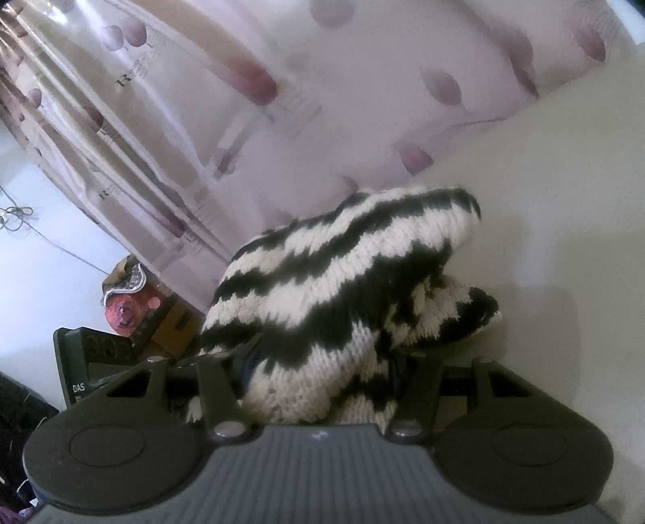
When you look at this photo, can you tell me which of the two, the spot at pixel x=150, y=222 or the spot at pixel x=319, y=115, is positioned farther away from the camera that took it? -> The spot at pixel x=150, y=222 is deeper.
Hey, which is nearer the camera, the spot at pixel x=169, y=42 or the spot at pixel x=365, y=26? -> It's the spot at pixel x=365, y=26.
What is the direct line distance between the spot at pixel x=333, y=88 and the spot at pixel x=150, y=222? No need to be exact. -> Estimated: 36 inches.
how far away is the spot at pixel x=333, y=88 from the camera in this shot
No need to be exact. -> It's roughly 18 inches from the lens.
